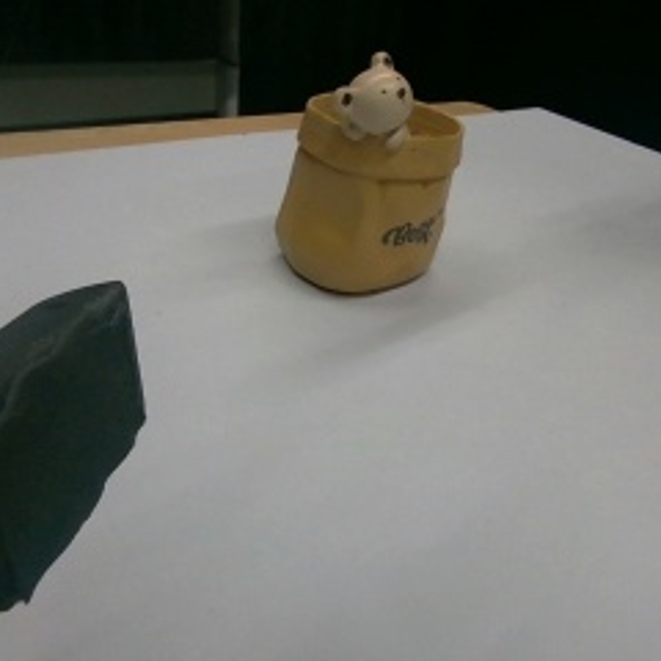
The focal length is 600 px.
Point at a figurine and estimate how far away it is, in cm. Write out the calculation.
Pixel: (375, 100)
Opposite edges: (349, 137), (406, 81)
Apparent span = sqrt((406 - 349)^2 + (137 - 81)^2) = 80 px
Real span ≈ 3.1 cm
Depth = focal length * real span / apparent span = 600 * 3.1 / 80 = 23.2 cm
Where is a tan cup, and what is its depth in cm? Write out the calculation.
Pixel: (359, 216)
Opposite edges: (291, 175), (446, 214)
Apparent span = sqrt((446 - 291)^2 + (214 - 175)^2) = 160 px
Real span ≈ 7.6 cm
Depth = focal length * real span / apparent span = 600 * 7.6 / 160 = 28.5 cm
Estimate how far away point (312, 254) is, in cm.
28.0
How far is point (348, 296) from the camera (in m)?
0.292
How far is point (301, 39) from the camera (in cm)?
240.4
